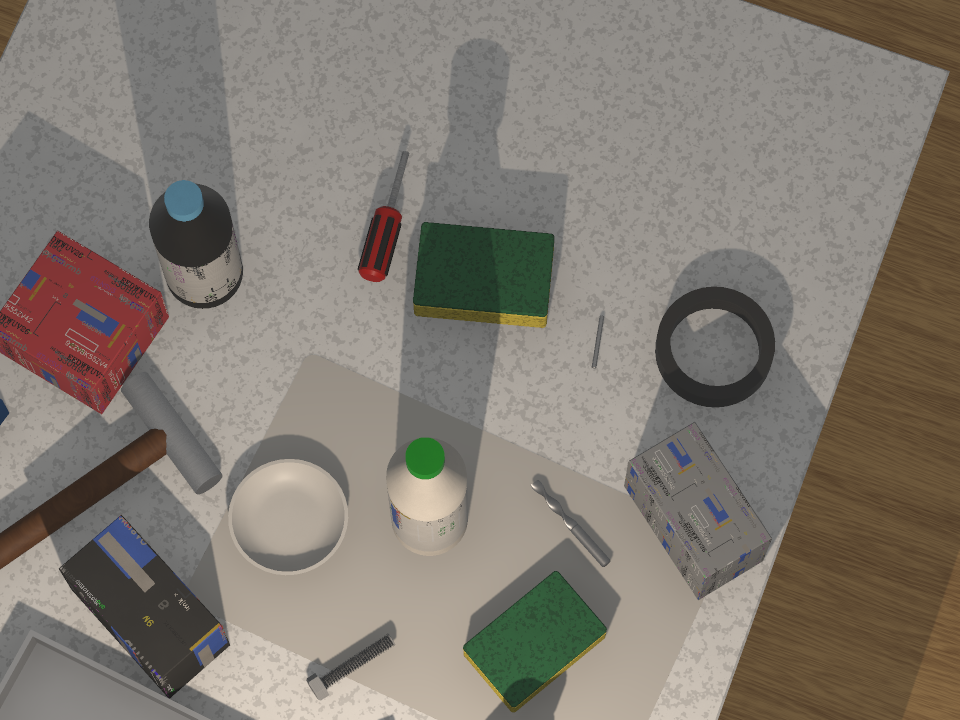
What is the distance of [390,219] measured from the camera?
2.37 metres

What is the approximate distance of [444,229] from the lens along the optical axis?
92.68 inches

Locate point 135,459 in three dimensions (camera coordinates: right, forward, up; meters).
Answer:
(-0.283, 2.304, -0.082)

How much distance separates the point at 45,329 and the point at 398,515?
33.6 cm

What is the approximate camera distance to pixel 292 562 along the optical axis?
7.526 ft

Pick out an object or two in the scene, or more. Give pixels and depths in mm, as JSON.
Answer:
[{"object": "box", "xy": [80, 322], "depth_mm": 2297}, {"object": "hammer", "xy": [119, 469], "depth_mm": 2301}]

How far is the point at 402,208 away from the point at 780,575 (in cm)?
82.7

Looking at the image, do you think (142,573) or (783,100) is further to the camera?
(783,100)

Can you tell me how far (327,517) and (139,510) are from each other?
0.512 ft

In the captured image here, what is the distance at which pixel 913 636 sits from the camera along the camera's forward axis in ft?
9.87

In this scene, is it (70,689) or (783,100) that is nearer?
(70,689)

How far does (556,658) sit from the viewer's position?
2.25 m

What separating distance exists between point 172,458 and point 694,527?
435mm

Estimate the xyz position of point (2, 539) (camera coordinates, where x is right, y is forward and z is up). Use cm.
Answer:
(-38.9, 228.3, -14.6)

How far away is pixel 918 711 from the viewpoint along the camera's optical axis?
2.98 m

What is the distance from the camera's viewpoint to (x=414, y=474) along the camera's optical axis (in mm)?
2136

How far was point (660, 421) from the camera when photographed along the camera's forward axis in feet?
7.67
